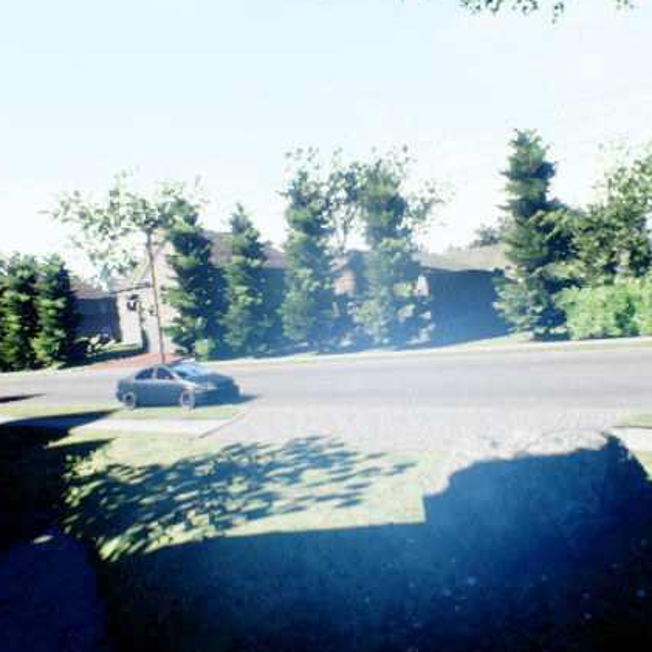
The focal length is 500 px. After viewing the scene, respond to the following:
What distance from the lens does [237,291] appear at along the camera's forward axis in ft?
114

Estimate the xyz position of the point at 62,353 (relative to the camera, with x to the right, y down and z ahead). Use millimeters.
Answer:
(-23500, 2372, 48088)

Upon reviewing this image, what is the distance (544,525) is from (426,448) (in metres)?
4.80

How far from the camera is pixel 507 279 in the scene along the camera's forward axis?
82.2ft

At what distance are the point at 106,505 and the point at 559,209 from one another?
2204cm

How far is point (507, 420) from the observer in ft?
36.8

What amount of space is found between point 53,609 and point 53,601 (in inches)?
8.7

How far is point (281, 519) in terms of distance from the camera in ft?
26.2

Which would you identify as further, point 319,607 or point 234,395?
point 234,395

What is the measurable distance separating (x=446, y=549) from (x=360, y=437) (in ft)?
18.3

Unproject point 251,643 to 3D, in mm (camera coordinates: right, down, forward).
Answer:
(-717, 3200, 5303)

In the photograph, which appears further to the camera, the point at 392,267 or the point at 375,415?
the point at 392,267

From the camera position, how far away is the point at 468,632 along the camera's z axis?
185 inches

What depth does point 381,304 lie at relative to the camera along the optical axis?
29.1 meters

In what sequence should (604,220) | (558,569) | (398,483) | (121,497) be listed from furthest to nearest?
(604,220), (121,497), (398,483), (558,569)

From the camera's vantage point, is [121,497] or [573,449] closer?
[573,449]

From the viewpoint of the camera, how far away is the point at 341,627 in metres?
5.14

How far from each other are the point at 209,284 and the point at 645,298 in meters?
28.8

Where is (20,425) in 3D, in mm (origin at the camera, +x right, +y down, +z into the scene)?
(-11129, 3598, 19952)

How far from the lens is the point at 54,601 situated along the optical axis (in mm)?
7966

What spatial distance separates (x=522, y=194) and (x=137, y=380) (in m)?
19.8

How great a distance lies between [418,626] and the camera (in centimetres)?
486

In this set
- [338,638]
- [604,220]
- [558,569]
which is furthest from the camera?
[604,220]
